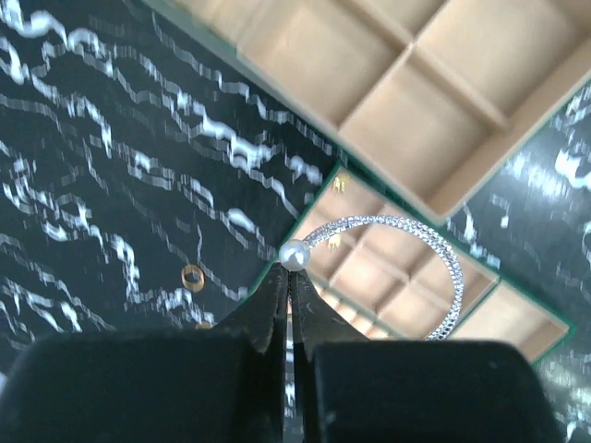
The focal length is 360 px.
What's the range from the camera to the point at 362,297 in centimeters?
about 30.3 centimeters
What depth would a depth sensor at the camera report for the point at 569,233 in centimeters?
about 26.6 centimeters
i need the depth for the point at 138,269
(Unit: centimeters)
about 34.6 centimeters
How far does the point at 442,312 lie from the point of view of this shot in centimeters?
about 29.5 centimeters
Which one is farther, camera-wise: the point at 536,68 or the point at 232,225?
the point at 232,225
